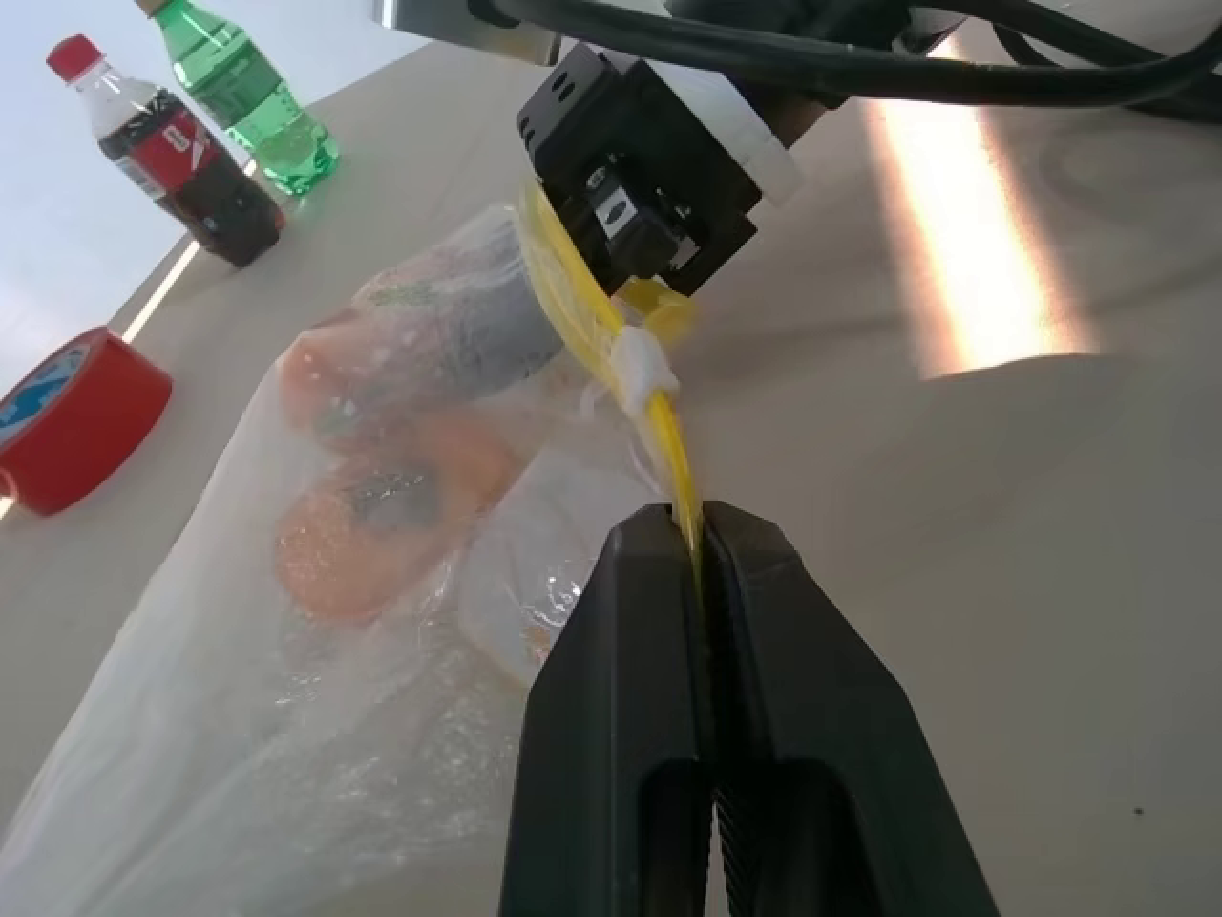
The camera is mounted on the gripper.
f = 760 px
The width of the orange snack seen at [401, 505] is 8 centimetres.
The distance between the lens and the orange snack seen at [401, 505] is 22 centimetres.
